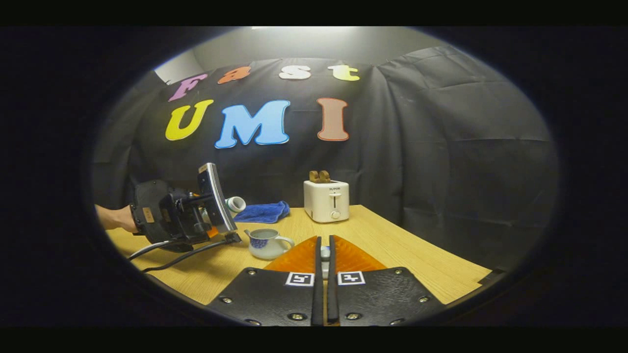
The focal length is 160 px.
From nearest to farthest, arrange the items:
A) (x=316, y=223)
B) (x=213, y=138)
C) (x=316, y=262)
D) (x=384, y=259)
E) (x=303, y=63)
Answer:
(x=316, y=262)
(x=384, y=259)
(x=316, y=223)
(x=213, y=138)
(x=303, y=63)

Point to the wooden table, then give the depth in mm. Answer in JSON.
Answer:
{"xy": [392, 245], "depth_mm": 310}

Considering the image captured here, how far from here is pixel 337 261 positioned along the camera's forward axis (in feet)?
0.302

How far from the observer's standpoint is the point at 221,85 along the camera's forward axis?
2.295ft

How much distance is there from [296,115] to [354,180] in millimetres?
467

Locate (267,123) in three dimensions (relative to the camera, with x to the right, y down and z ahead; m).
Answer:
(-0.229, -0.316, 0.688)

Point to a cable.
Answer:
[178,260]

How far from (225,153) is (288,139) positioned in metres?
0.326

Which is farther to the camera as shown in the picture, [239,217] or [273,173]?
[273,173]

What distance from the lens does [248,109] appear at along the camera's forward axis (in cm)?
69.2

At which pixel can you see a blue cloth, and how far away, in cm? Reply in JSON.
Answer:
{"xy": [262, 212], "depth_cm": 56.0}

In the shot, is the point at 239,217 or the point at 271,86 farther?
the point at 271,86

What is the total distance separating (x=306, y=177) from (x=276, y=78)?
0.733 m

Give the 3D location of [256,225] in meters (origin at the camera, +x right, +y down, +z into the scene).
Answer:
(-0.198, 0.174, 0.488)

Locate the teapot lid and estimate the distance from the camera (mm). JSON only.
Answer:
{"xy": [325, 253], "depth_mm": 108}

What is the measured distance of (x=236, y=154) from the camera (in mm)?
676

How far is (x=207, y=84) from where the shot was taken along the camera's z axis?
0.688m

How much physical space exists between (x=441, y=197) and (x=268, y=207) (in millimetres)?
678

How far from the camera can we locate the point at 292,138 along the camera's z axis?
0.701 m

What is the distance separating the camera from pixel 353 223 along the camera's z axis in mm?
489

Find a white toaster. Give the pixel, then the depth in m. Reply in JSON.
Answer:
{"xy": [326, 200], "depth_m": 0.490}

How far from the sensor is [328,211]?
0.496 m
